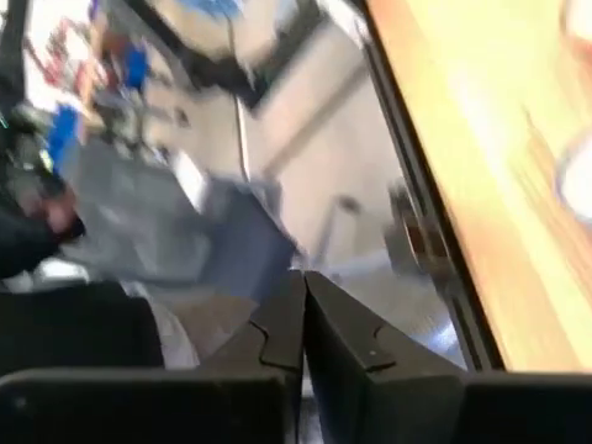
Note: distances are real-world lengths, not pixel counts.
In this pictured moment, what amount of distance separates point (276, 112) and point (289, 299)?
2.565 meters

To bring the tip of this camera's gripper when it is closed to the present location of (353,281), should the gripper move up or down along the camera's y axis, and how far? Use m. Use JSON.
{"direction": "down", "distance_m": 0.223}

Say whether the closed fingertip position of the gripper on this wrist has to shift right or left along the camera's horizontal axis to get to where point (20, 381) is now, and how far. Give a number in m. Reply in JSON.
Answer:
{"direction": "left", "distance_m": 0.026}

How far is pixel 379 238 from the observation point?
5.201 ft

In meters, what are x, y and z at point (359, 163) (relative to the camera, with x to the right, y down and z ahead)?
(0.273, -0.256, 1.773)

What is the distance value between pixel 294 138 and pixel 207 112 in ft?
5.703

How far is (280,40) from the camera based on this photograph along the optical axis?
0.682 metres

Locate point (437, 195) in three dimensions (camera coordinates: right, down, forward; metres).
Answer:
(0.136, -0.026, 0.398)

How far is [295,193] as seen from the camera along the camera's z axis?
2.168 metres

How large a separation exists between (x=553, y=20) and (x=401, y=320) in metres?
1.195

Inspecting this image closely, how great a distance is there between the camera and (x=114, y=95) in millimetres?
3550

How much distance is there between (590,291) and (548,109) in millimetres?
141

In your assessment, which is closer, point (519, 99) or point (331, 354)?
point (331, 354)

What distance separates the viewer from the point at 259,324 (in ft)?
0.237

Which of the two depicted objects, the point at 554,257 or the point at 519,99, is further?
the point at 519,99

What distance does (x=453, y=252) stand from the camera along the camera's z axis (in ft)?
1.184

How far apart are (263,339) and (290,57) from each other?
0.673 m

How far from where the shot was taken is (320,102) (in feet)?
7.000

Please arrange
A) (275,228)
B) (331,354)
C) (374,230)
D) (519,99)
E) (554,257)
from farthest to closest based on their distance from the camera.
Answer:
(374,230) → (275,228) → (519,99) → (554,257) → (331,354)

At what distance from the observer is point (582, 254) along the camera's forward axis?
285 millimetres

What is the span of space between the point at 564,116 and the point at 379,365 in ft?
1.080

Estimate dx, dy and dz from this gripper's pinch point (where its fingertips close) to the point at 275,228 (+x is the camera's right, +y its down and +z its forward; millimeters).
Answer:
(-67, 3, 1120)

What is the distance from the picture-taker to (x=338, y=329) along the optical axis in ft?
0.236

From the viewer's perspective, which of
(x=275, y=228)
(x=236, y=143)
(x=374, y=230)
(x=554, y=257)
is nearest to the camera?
(x=554, y=257)

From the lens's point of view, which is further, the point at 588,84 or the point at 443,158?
the point at 443,158

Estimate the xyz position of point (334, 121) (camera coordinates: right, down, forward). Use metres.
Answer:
(0.187, -0.495, 1.990)

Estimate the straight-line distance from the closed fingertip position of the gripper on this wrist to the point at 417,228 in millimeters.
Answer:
260
